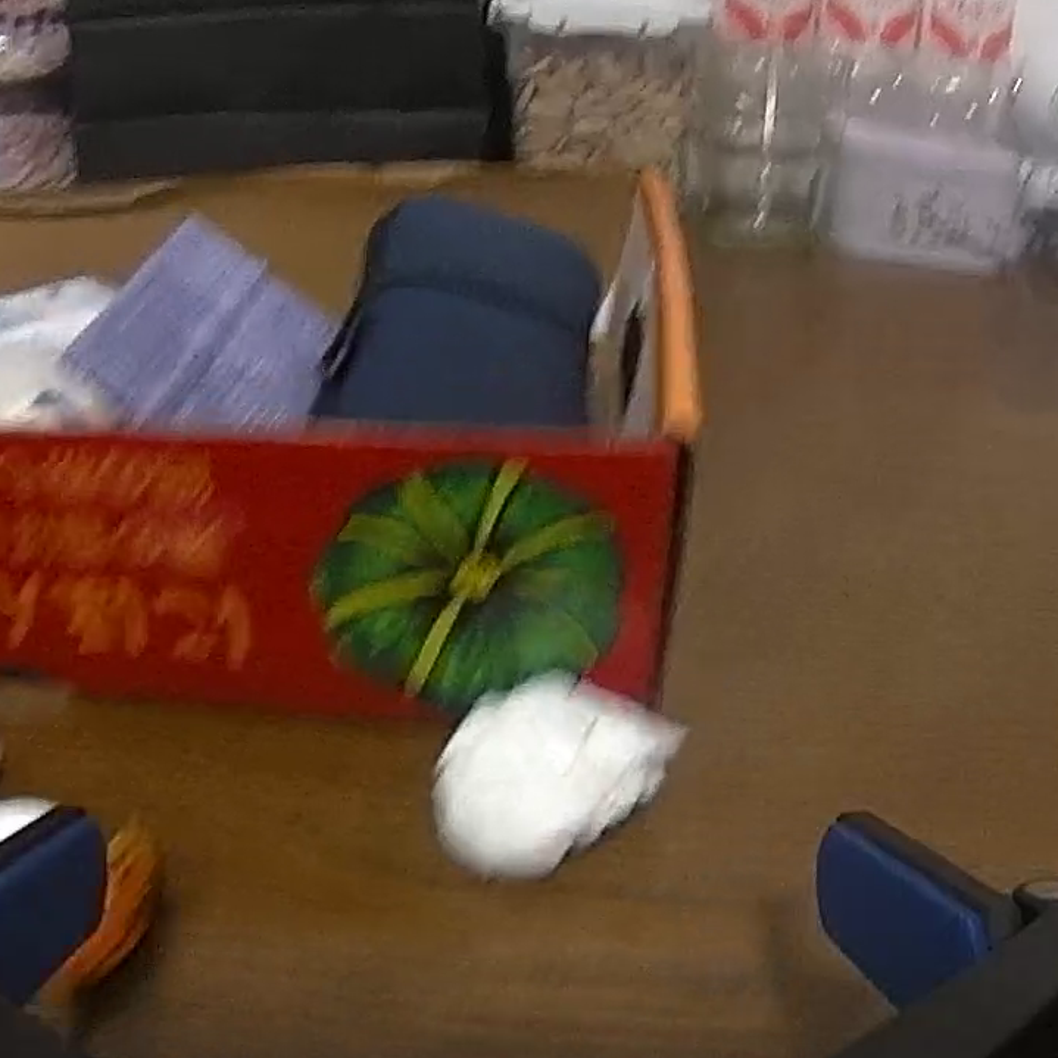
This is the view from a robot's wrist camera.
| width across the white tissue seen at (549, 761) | 3.5 centimetres |
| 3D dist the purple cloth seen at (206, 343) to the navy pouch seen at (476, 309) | 7.2 centimetres |
